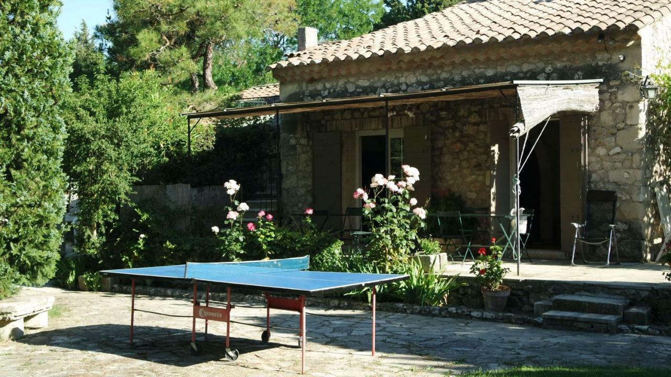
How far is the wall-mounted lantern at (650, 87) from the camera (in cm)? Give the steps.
Endpoints: (648, 75), (648, 99)
Actual size ≈ 33.1 cm
Apparent size = 99 - 75 = 24 px
Focal length ≈ 710 px
Distance from the camera = focal length · actual size / apparent size = 710 · 33.1 / 24 = 979.2 cm
